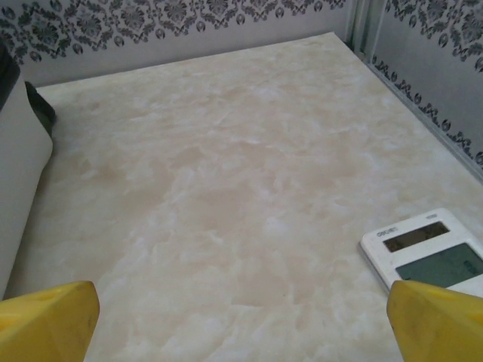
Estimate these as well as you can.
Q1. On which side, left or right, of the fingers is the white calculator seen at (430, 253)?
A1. Right

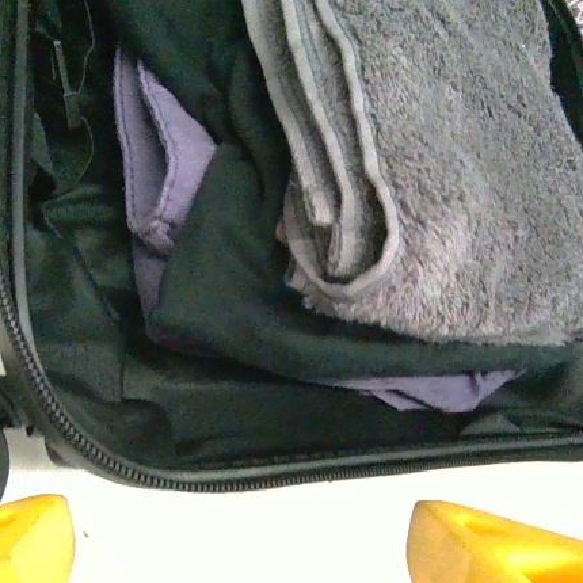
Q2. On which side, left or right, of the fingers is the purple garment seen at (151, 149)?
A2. Left

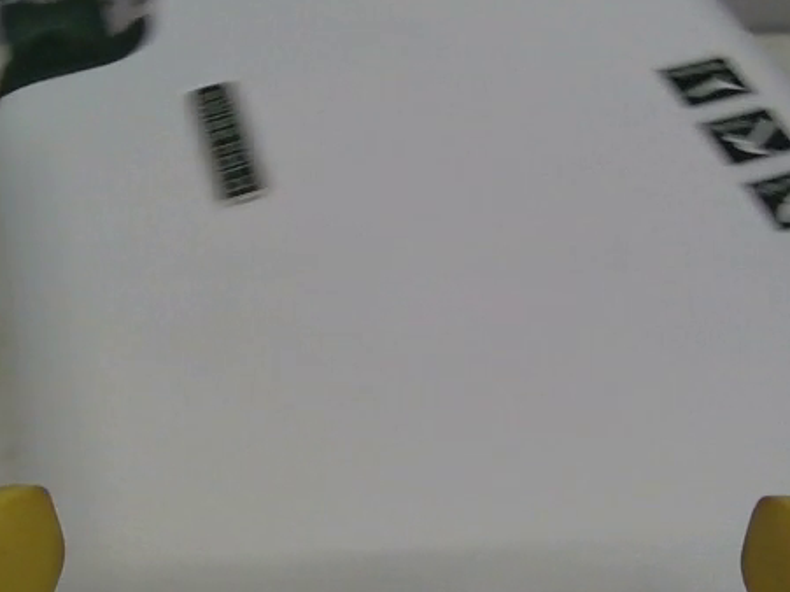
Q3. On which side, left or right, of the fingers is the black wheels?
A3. Left

